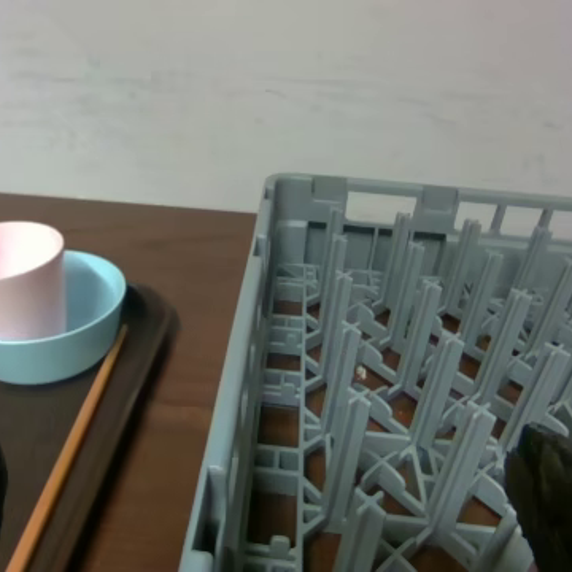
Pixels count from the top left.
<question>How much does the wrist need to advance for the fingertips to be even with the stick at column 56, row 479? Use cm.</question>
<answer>13.6</answer>
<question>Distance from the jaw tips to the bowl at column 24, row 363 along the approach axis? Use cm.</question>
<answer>20.1</answer>
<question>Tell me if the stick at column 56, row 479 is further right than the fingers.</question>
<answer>no</answer>
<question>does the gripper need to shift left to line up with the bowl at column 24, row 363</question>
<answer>yes</answer>
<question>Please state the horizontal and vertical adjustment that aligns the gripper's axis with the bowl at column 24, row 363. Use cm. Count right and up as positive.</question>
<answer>(-14.2, -10.9)</answer>
